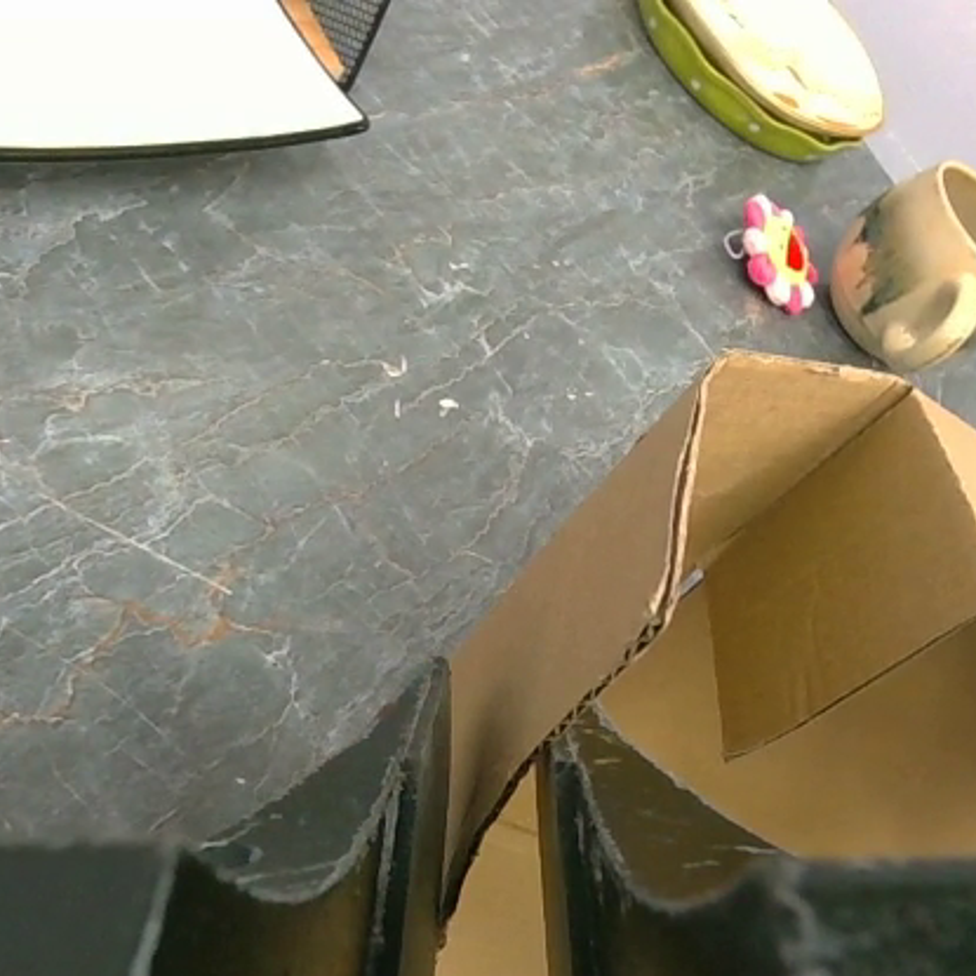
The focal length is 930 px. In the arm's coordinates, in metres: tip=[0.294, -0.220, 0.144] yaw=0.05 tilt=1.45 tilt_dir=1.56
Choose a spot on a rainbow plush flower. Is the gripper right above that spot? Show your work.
Rainbow plush flower: at (774, 248)
Where the gripper would land: (492, 682)
Gap right in the image ≈ 0.227 m
Gap up in the image ≈ 0.352 m
Image right, in the arm's axes = (cos(yaw), sin(yaw)) = (cos(0.05), sin(0.05)) = (0.999, 0.050)
Image up, in the arm's axes = (-sin(yaw), cos(yaw)) = (-0.050, 0.999)
Move = gap right × image right + gap up × image up = 0.227 × (0.999, 0.050) + 0.352 × (-0.050, 0.999) = (0.209, 0.363) m
Target = tip + move = (0.294, -0.220) + (0.209, 0.363) = (0.503, 0.143) m
Length of the move = √(0.209² + 0.363²) = 0.419 m
Lined up (within 0.02 m)? 0.419 ≥ 0.02, so no
